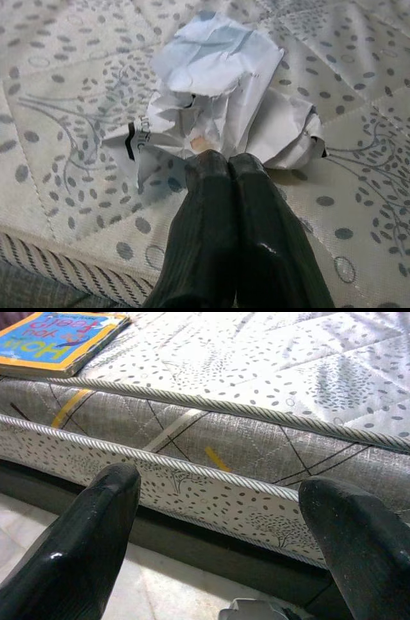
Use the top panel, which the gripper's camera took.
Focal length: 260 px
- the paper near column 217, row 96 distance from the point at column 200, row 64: 2 cm
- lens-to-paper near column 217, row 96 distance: 11 cm
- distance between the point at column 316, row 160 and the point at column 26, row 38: 18 cm
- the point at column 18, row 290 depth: 10 cm
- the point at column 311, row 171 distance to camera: 13 cm
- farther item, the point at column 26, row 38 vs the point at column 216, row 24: the point at column 26, row 38
